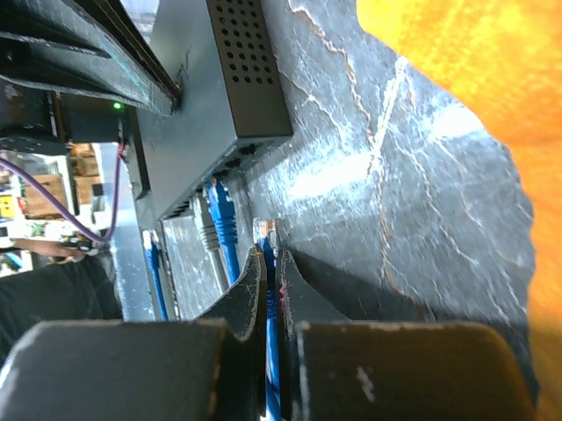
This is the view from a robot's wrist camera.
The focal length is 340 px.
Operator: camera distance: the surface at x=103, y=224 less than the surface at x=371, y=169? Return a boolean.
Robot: false
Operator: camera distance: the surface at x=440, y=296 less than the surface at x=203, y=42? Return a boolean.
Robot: true
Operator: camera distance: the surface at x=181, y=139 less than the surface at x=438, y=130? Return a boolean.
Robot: false
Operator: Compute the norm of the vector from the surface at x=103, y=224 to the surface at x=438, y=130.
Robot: 90.0 centimeters
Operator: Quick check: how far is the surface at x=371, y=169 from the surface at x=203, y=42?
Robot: 8.8 centimeters
